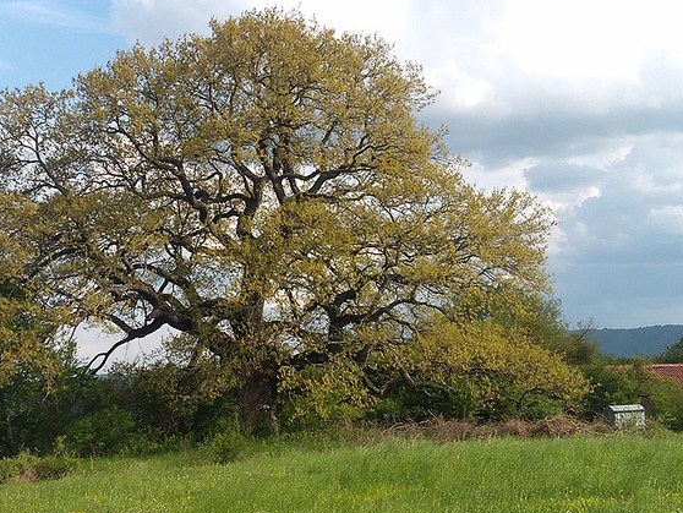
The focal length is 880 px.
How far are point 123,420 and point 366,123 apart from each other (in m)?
13.2

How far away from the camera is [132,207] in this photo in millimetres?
26304

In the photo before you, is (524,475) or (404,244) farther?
(404,244)

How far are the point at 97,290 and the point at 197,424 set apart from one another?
7.27 meters

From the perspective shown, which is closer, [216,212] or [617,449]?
[617,449]

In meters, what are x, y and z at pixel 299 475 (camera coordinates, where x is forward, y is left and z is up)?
(14.99, 0.73, -3.67)

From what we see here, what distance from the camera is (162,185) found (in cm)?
2795

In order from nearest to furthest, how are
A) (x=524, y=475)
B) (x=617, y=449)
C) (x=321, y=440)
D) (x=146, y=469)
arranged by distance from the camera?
(x=524, y=475)
(x=617, y=449)
(x=146, y=469)
(x=321, y=440)

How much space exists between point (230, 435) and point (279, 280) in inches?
186

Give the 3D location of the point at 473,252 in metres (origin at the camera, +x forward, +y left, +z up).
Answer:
(27.62, -3.99, 0.13)

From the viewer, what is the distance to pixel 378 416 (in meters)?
30.5

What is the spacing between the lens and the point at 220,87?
2786cm

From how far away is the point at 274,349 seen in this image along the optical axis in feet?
90.0

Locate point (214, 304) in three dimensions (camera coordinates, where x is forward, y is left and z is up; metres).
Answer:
(27.28, 3.96, -1.49)

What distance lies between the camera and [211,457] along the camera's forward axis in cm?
2242

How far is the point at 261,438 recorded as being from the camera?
90.0 feet

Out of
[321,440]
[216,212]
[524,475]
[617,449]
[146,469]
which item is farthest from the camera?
[216,212]

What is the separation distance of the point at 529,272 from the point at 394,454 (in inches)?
524

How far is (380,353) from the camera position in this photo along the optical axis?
91.0ft

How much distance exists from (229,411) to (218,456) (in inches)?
312

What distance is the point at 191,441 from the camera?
28907 millimetres

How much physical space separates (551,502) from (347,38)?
21007 mm

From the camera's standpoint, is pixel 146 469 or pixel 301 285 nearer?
pixel 146 469
